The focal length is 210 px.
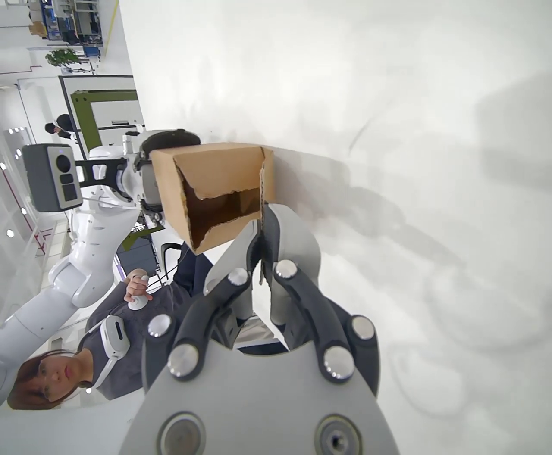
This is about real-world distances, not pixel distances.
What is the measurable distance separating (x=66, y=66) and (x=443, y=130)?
6.814m

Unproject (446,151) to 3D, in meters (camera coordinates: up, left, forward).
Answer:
(0.029, -0.083, 0.089)

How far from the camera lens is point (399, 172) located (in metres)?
0.109

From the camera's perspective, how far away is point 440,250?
10.4 centimetres

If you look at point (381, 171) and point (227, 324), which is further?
point (381, 171)

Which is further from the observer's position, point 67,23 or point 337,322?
point 67,23

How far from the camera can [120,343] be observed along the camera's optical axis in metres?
0.692

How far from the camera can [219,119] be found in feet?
0.808

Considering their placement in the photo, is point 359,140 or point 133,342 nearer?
point 359,140

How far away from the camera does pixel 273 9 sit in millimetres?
138

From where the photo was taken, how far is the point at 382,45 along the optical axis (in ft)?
0.314

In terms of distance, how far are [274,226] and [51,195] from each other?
0.238 m

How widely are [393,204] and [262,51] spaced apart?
0.153 m

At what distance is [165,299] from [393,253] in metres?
0.927

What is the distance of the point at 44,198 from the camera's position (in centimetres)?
19.1

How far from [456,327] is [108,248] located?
1.723 feet

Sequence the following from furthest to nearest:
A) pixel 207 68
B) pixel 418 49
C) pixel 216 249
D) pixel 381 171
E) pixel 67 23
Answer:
pixel 67 23 > pixel 216 249 > pixel 207 68 > pixel 381 171 > pixel 418 49

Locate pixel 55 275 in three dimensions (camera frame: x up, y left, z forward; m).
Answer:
(-0.137, 0.466, 0.415)

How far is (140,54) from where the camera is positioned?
1.352 ft

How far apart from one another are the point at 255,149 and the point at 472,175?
0.153 meters

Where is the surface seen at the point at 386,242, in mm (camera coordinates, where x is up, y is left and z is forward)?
(-18, -76, 128)

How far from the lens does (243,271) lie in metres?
0.085

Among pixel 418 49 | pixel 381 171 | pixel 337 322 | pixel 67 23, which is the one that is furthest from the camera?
pixel 67 23
